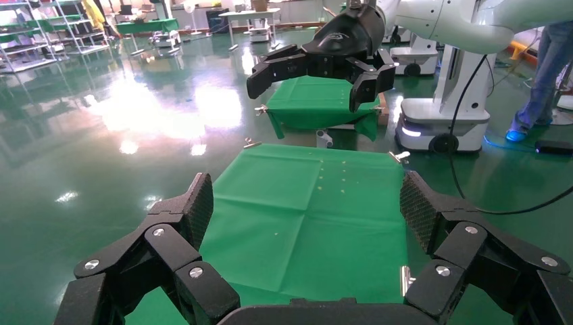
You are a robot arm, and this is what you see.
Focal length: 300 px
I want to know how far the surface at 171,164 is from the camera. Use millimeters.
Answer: The depth is 2233mm.
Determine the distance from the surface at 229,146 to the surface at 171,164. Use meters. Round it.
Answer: It's about 0.47m.
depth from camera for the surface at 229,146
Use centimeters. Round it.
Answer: 243cm from the camera.
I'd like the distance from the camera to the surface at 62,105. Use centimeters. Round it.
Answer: 324cm, roughly.
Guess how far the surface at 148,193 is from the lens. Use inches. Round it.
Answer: It's about 76in away.
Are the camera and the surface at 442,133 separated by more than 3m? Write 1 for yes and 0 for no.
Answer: 0
